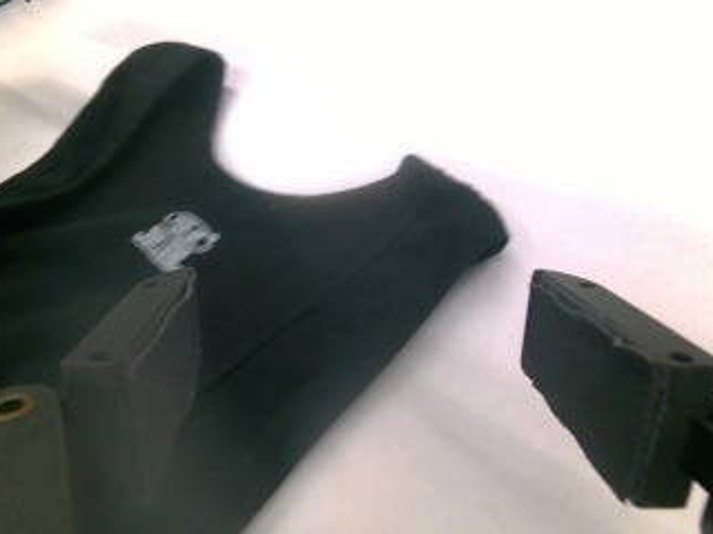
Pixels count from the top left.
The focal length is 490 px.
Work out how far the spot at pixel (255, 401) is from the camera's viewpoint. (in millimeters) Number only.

153

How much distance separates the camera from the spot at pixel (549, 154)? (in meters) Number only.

0.200

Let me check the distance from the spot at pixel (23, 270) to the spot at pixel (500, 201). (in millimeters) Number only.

193

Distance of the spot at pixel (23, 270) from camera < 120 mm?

no

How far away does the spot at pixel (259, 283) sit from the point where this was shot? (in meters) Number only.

0.177

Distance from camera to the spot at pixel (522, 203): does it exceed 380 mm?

no

